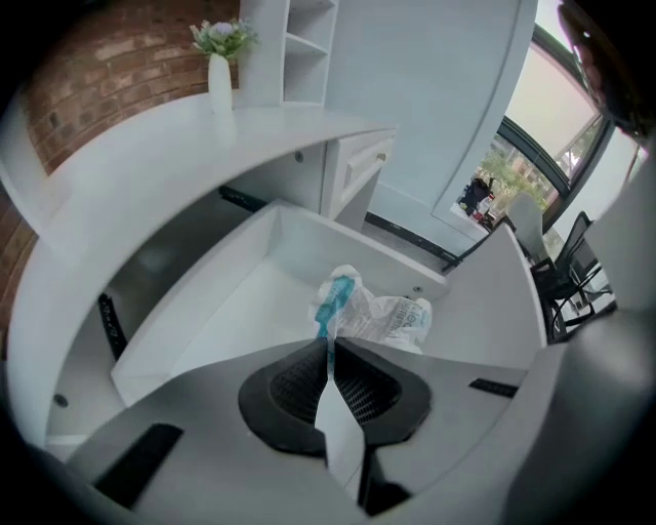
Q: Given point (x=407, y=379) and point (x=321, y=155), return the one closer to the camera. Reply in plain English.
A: Should be point (x=407, y=379).
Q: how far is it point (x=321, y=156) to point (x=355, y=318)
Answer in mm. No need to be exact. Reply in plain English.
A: Just about 199 mm.
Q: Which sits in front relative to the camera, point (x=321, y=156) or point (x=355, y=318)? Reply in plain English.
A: Point (x=355, y=318), it seems.
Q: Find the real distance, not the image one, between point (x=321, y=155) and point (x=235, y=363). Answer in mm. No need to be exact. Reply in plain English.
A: Around 230 mm.
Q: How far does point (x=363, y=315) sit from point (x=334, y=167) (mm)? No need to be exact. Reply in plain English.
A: Around 190 mm.
